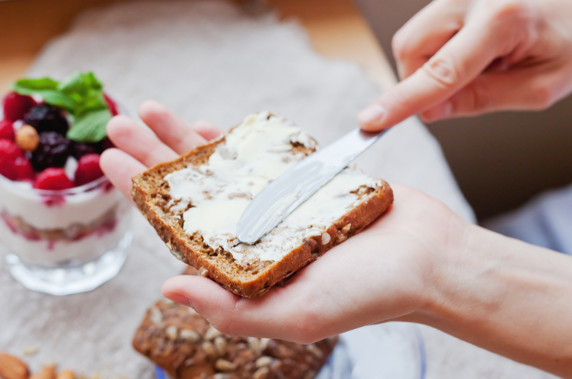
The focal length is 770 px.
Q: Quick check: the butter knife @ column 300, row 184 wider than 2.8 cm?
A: No.
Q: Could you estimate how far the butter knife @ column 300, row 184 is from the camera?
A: 354 mm.
